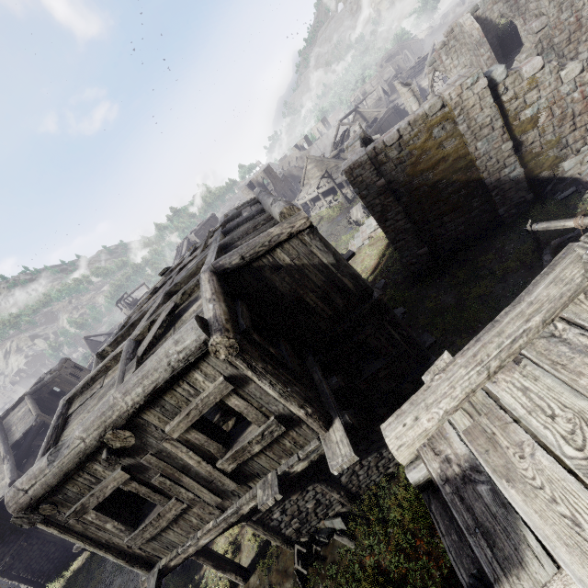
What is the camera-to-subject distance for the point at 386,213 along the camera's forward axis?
14.4 meters

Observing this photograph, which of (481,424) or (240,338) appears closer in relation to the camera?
(481,424)

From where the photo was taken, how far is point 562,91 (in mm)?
10969

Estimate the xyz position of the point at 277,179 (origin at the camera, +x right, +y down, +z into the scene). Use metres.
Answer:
(-3.37, -23.96, 61.59)

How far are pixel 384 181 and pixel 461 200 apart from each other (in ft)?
12.5

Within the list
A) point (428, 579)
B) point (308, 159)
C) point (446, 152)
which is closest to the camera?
point (428, 579)

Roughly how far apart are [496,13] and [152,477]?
3618 cm

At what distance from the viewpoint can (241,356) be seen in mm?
4523

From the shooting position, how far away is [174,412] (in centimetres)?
470

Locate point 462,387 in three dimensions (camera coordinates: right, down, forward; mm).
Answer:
(1515, 838, 2643)

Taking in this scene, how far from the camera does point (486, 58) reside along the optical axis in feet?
74.0

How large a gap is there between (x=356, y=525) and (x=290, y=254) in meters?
8.27

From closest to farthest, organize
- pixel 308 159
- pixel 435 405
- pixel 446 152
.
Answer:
pixel 435 405
pixel 446 152
pixel 308 159

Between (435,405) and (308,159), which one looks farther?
(308,159)

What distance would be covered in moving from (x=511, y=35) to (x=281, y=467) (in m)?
37.3

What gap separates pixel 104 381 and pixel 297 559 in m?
7.92

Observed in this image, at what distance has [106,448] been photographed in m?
4.70

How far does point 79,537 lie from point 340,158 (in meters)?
41.6

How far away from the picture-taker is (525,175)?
12.7m

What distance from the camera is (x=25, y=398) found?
22.3 meters

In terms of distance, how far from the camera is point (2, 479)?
18.9 metres

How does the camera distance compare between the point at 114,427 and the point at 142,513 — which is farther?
the point at 142,513

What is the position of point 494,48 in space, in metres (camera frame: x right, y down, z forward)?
(16.68, -20.42, 24.42)
